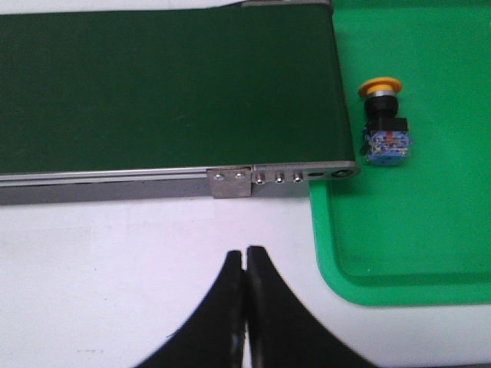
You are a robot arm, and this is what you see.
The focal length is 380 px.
From the tips of the fingers, how far forward along the approach axis is the green conveyor belt @ (162, 85)? Reply in plain English. Answer: 7.9 in.
Looking through the wrist camera, do I go up or down to face the green conveyor belt @ (162, 85) head-on? Reply in plain English. Answer: Head up to aim at the green conveyor belt @ (162, 85).
side-to-side offset of the green conveyor belt @ (162, 85) from fingertips
Reply in plain English. Answer: Maybe 2.6 in left.
left or right to line up w/ the green tray @ (430, 231)? Reply in plain English. Answer: The answer is right.
Does the TCP fall short of the green tray @ (430, 231) after 17 in along its heading? Reply YES or NO. Answer: NO.
Exercise: find the lateral displacement from the fingertips to the button @ (383, 122). Reply in plain English. Answer: Maybe 4.5 in right.
